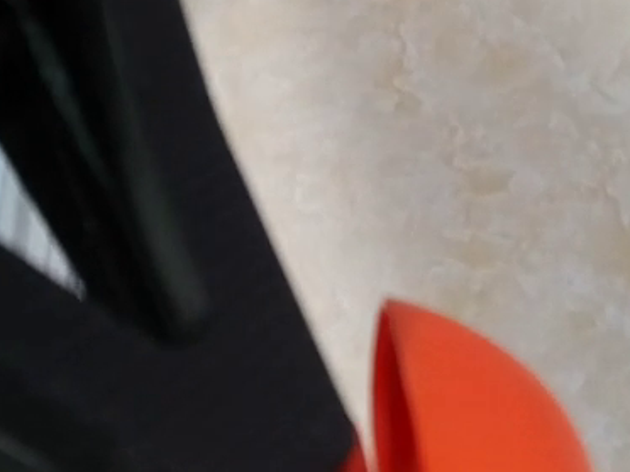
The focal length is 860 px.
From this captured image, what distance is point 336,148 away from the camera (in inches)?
15.67

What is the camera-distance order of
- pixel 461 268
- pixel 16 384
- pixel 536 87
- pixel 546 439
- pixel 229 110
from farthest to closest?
pixel 229 110
pixel 536 87
pixel 461 268
pixel 546 439
pixel 16 384

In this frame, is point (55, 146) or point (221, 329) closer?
point (221, 329)

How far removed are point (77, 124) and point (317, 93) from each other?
34.6 cm

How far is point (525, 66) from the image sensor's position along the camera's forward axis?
39.8cm

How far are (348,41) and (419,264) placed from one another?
14.6 centimetres

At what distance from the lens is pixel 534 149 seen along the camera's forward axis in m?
0.368

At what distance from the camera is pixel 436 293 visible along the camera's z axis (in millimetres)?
339

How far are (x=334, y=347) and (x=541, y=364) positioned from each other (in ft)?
0.259

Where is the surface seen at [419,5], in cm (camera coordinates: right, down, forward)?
(5.5, -12.0, 44.2)

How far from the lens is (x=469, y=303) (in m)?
0.333

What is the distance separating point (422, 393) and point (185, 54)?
0.121 feet

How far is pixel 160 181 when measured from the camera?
69 mm

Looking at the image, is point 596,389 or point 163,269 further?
point 596,389

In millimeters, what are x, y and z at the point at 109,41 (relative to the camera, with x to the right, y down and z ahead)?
(-18, -17, 73)

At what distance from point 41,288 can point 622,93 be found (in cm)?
35.9

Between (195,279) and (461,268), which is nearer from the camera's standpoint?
(195,279)

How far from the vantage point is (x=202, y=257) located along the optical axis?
68mm

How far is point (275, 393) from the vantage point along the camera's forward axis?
6.6cm

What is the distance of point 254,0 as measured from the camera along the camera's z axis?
48.0 cm

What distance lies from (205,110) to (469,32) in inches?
14.48

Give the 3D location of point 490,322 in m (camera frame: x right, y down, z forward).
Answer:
(0.066, 0.033, 0.326)

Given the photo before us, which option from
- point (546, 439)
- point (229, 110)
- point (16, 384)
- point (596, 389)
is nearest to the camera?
point (16, 384)
